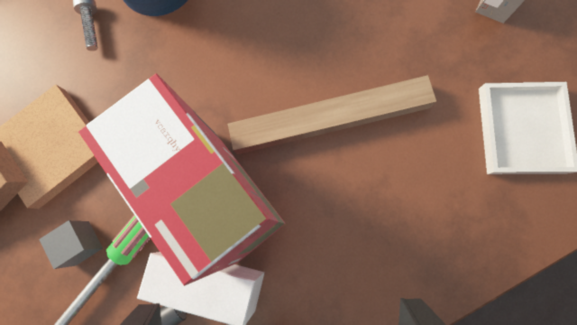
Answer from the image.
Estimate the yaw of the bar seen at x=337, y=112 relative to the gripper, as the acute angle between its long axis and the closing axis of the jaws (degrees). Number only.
12
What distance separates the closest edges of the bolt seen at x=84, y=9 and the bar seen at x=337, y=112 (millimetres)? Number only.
146
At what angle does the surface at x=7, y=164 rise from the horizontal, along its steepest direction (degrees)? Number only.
76
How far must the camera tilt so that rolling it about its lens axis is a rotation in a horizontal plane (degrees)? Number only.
11
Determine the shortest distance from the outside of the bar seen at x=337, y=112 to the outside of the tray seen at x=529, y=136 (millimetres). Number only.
42
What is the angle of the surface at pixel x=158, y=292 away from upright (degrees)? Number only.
90
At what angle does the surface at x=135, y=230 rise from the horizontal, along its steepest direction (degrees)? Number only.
8
